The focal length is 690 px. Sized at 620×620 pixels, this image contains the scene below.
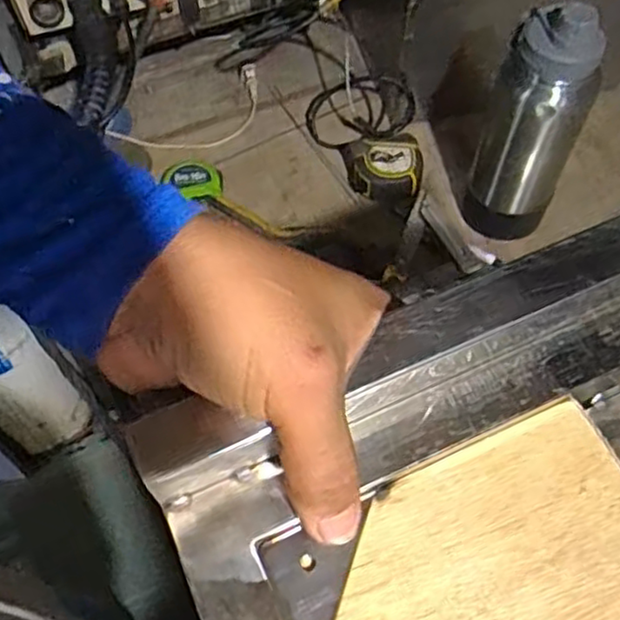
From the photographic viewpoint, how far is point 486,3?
753 millimetres

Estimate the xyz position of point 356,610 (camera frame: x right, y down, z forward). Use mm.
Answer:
(16, 102, 231)

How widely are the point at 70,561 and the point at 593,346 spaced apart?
4.410ft

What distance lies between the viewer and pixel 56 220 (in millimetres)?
208

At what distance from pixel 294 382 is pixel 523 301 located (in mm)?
99

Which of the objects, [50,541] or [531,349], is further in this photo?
[50,541]

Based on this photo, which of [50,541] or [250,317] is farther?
[50,541]

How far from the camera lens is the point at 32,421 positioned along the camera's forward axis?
137.5cm

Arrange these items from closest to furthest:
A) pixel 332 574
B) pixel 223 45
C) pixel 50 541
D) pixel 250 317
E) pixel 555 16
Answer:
pixel 250 317, pixel 332 574, pixel 555 16, pixel 223 45, pixel 50 541

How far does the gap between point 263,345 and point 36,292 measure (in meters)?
0.077

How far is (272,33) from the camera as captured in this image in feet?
3.136

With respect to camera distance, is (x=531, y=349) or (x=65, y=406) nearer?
(x=531, y=349)

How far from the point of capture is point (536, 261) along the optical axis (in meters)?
0.263

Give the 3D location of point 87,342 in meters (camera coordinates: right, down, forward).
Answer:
(-0.075, 0.011, 0.231)

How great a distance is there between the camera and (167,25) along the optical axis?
0.804m

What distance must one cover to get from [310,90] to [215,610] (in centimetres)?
77.7

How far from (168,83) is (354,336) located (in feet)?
2.539

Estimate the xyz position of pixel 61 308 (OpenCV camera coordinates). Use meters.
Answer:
(-0.081, -0.001, 0.224)

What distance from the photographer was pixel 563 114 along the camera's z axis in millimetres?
626

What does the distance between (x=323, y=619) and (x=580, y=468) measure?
0.110 m

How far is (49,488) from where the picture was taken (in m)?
1.420

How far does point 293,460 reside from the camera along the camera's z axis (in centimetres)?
21.7

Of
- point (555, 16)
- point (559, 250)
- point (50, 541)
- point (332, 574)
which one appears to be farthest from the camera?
point (50, 541)
